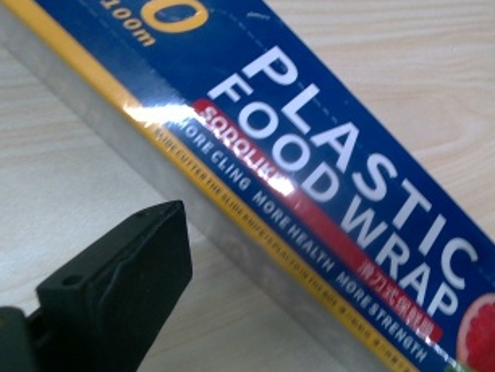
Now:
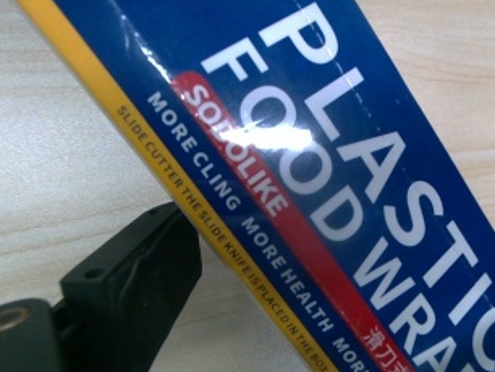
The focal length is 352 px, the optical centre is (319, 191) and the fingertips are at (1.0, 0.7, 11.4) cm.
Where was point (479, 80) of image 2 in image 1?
[411, 95]
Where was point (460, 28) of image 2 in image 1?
[386, 59]
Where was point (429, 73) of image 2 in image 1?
[370, 96]
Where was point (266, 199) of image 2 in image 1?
[267, 177]
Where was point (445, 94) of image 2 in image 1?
[387, 110]
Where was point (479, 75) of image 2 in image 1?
[410, 91]
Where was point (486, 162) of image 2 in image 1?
[433, 157]
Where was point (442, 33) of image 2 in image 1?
[373, 64]
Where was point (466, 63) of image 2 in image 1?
[398, 84]
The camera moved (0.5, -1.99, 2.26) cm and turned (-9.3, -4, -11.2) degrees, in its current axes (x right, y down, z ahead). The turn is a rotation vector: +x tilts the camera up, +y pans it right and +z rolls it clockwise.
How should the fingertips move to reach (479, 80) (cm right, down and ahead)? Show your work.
In image 1: (411, 95)
Lens distortion: small
With the camera's turn undone = (411, 95) rotated by (9.3, 4, 11.2) degrees = (468, 52)
Shift in y = 52 - 80 = -28 px
Pixels from centre = 52 - 191 = -139 px
Depth = (focal length × move down - pixels from centre × move ahead) / shift = (352 × (-1.99) - (-139) × 2.26) / (-28) = (-700.48 - (-314.14)) / (-28) = -386.34 / (-28) = 13.8 cm
Right of the camera = (x - centre x) × depth / focal length = (479 - 319) × 13.8 / 352 = 6.3 cm
Down from the camera = (y - centre y) × depth / focal length = (80 - 191) × 13.8 / 352 = -4.4 cm
From the fingertips = (right, down, depth) - fingertips = (6.3, -4.4, 13.8) - (1.0, 0.7, 11.4) = (5.3, -5.1, 2.4) cm
Would closing now pinch that exact spot? no
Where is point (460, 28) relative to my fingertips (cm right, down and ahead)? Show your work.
In image 1: (386, 59)
Lens distortion: small
With the camera's turn undone = (386, 59) rotated by (9.3, 4, 11.2) degrees = (451, 6)
Shift in y = 6 - 28 = -22 px
Pixels from centre = 6 - 191 = -185 px
Depth = (focal length × move down - pixels from centre × move ahead) / shift = (352 × (-1.99) - (-185) × 2.26) / (-22) = (-700.48 - (-418.1)) / (-22) = -282.38 / (-22) = 12.8 cm
Right of the camera = (x - centre x) × depth / focal length = (460 - 319) × 12.8 / 352 = 5.1 cm
Down from the camera = (y - centre y) × depth / focal length = (28 - 191) × 12.8 / 352 = -5.9 cm
From the fingertips = (right, down, depth) - fingertips = (5.1, -5.9, 12.8) - (1.0, 0.7, 11.4) = (4.1, -6.6, 1.4) cm
Would closing now pinch that exact spot? no
